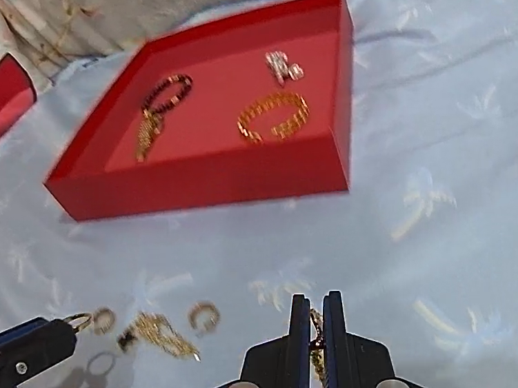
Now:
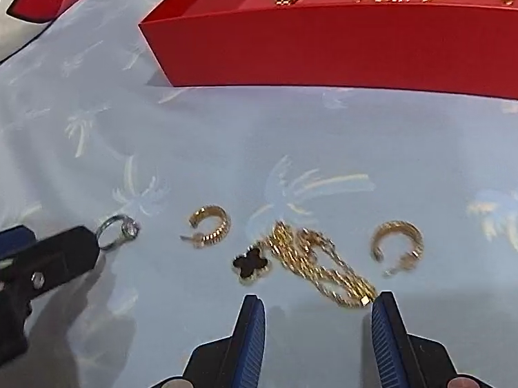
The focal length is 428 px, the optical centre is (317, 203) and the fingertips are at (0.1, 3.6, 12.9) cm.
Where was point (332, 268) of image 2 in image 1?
[170, 336]
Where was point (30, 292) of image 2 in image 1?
[16, 378]
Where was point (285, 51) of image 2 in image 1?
[137, 194]
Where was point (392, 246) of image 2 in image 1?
[202, 318]
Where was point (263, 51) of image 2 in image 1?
[124, 196]
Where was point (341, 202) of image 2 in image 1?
[174, 293]
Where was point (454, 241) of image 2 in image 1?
[239, 309]
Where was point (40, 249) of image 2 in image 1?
[22, 342]
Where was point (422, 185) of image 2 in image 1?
[222, 275]
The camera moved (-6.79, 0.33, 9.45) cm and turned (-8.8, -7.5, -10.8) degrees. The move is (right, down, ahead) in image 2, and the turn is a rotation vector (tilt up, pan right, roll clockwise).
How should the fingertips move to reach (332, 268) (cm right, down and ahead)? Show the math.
Match in image 1: (170, 336)
Lens distortion: too large to triangulate
Depth ≈ 14.7 cm
Right of the camera = (x - centre x) × depth / focal length = (332 - 317) × 14.7 / 428 = 0.5 cm
Down from the camera = (y - centre y) × depth / focal length = (268 - 203) × 14.7 / 428 = 2.2 cm
Offset = (right, down, depth) - fingertips = (0.5, 2.2, 14.7) - (0.1, 3.6, 12.9) = (0.4, -1.4, 1.8) cm
If I closed now, would that point be between the fingertips? no
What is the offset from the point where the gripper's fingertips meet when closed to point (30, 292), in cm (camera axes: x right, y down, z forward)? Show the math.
Match in image 1: (16, 378)
Lens distortion: too large to triangulate
Depth ≈ 12.0 cm
Right of the camera ≈ -9.8 cm
Down from the camera ≈ 3.0 cm
Offset = (right, down, depth) - fingertips = (-9.8, 3.0, 12.0) - (0.1, 3.6, 12.9) = (-9.9, -0.6, -0.9) cm
If I closed now, would that point be between the fingertips? no
